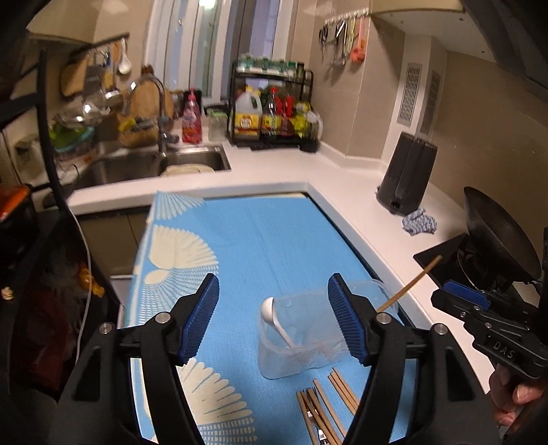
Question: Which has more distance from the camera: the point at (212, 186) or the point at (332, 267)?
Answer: I think the point at (212, 186).

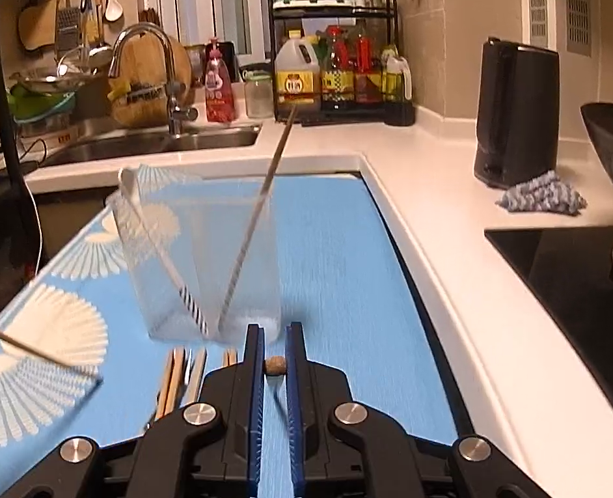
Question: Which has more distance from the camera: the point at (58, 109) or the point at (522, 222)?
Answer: I think the point at (58, 109).

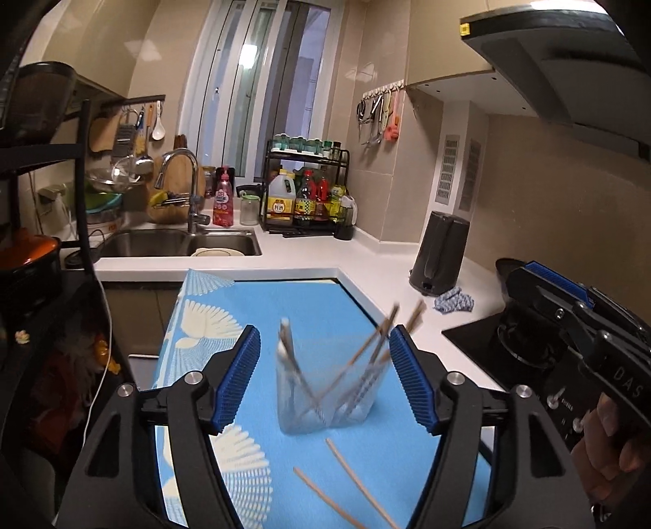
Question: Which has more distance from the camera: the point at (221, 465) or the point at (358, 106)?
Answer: I think the point at (358, 106).

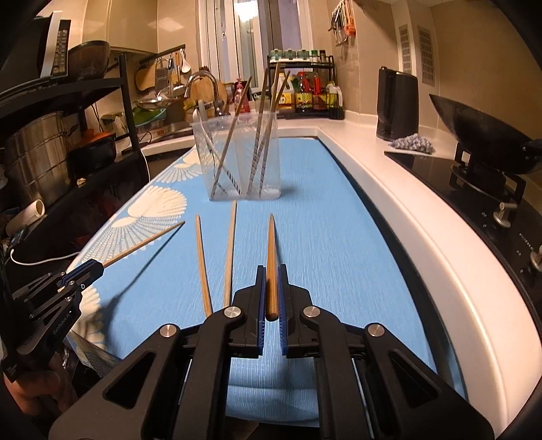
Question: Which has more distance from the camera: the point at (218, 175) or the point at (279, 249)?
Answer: I think the point at (218, 175).

